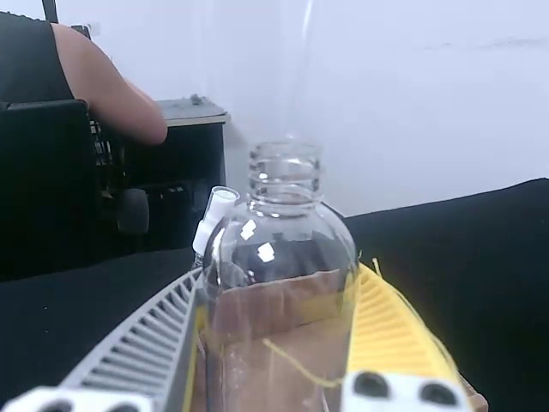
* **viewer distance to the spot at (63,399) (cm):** 7.1
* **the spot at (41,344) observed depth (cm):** 32.8
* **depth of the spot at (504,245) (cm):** 49.2
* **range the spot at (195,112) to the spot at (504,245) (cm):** 151.5
